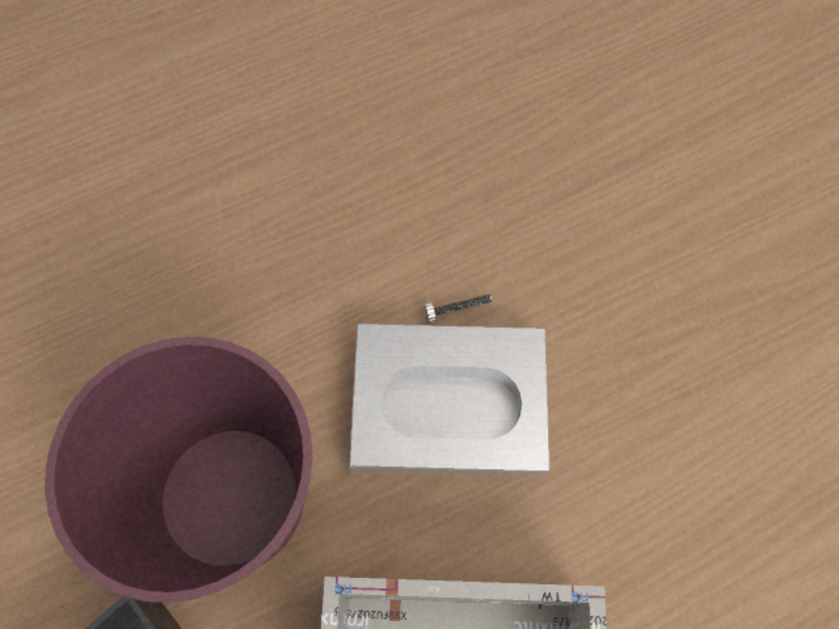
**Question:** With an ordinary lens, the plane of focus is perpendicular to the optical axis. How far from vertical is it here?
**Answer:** 69°.

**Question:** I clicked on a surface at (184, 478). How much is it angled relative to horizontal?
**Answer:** 0°.

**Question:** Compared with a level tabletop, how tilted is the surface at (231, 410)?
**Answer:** 80°.

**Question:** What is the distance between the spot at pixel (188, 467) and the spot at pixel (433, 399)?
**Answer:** 10 centimeters.

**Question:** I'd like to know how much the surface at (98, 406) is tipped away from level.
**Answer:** 80°.

